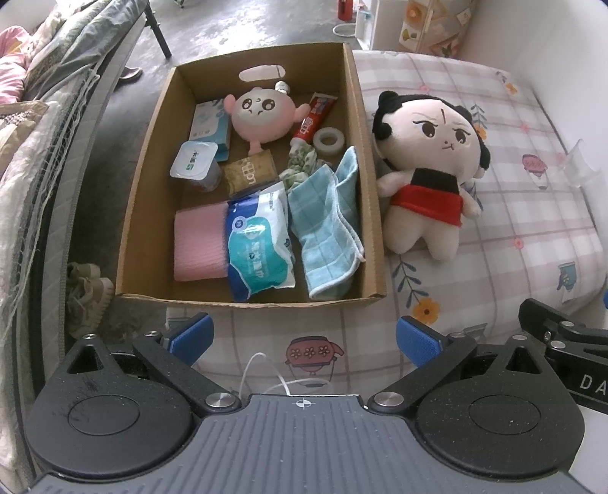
1. distance camera pixel (178, 235)
I need it in millimeters.
357
2. Does pixel (105, 106) appear closer to the camera than pixel (349, 80) in this picture? (yes/no)
no
3. In terms of depth, which comes first from the camera: pixel (302, 94) or pixel (78, 287)?
pixel (302, 94)
4. i need the depth for pixel (322, 39)
I need it in millimeters.
1046
5. What distance is pixel (115, 322) from the camera at, in millimeters?
747
6. Pixel (302, 94) is how far from pixel (349, 80), in millimeters?
142
